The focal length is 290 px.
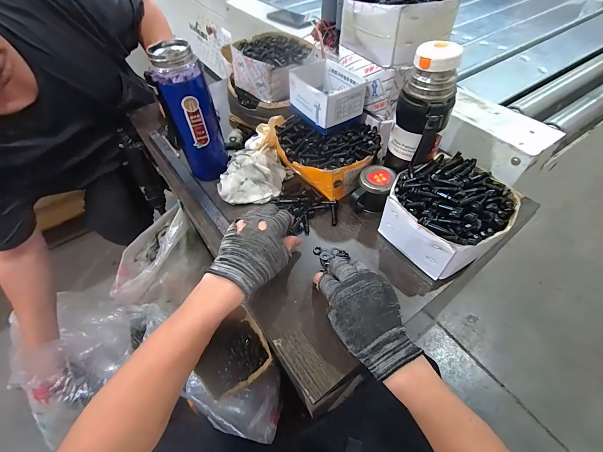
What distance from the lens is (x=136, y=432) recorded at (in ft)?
0.91

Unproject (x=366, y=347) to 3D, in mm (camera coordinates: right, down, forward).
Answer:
(72, 135, 317)

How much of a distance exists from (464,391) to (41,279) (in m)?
1.25

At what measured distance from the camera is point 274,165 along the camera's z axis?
1.827ft

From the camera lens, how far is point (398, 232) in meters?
0.42

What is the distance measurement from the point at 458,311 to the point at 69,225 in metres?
1.57

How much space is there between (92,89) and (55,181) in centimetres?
24.4

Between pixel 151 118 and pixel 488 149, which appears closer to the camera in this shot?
pixel 488 149

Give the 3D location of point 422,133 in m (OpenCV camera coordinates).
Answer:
(0.169, -0.129, 0.399)

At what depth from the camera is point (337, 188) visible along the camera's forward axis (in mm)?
494

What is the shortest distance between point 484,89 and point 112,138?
0.93m

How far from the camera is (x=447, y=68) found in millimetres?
350

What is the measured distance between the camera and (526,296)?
3.767 ft

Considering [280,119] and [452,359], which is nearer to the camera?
[280,119]

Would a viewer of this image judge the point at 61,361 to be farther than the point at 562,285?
No

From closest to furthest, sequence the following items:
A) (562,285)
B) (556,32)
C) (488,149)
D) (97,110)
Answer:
(488,149) → (97,110) → (556,32) → (562,285)

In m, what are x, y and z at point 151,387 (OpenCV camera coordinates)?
(-0.151, 0.162, 0.288)

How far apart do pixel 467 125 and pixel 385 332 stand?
0.45 meters

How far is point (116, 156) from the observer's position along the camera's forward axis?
82.0cm

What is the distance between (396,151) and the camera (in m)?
0.46

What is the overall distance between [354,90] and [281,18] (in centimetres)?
72.1

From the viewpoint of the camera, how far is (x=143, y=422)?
281 mm

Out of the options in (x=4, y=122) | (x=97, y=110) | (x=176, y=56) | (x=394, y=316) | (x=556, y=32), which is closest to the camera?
(x=394, y=316)
